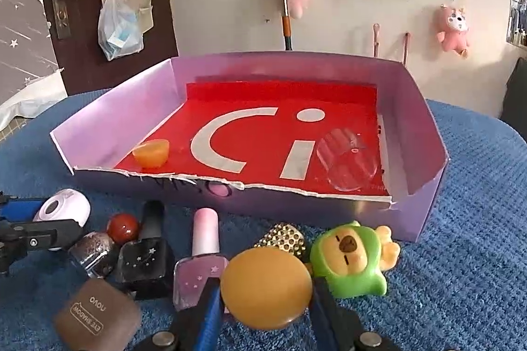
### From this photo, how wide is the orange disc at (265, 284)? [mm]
38mm

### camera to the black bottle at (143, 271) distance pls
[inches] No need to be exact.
6in

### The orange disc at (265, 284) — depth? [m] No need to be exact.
0.12m

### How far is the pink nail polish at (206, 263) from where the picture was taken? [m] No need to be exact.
0.16m

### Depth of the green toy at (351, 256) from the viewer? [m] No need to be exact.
0.14m

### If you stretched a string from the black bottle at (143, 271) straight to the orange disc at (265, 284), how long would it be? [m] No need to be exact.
0.08m

